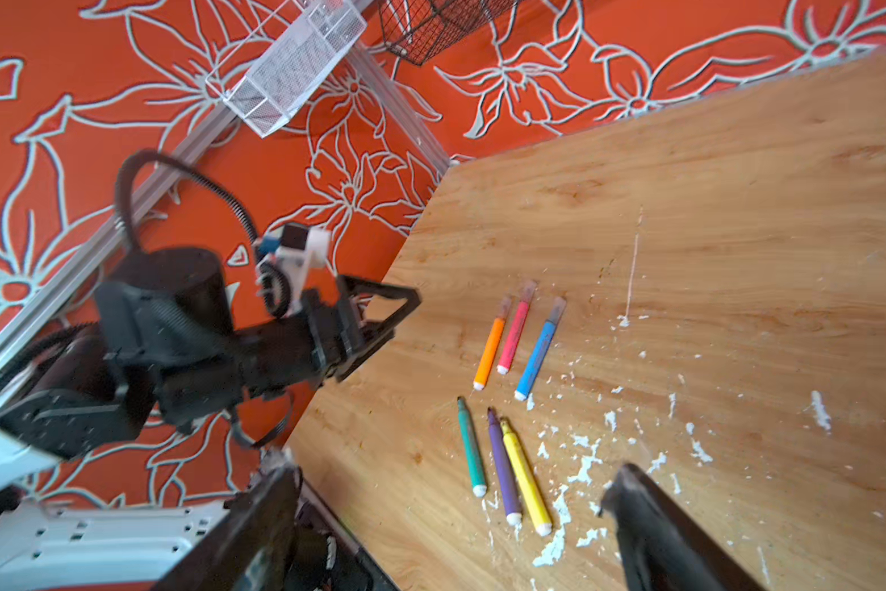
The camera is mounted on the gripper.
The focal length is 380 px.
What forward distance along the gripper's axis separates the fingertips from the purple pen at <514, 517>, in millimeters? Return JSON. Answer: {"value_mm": 172}
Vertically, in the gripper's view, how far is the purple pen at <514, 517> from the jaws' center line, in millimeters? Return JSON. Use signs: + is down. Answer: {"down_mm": 292}
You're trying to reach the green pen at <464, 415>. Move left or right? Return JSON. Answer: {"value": "right"}
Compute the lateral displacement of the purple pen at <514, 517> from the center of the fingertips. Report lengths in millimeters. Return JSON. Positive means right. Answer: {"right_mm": 62}
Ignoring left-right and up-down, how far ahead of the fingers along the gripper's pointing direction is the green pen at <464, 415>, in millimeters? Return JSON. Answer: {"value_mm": 296}
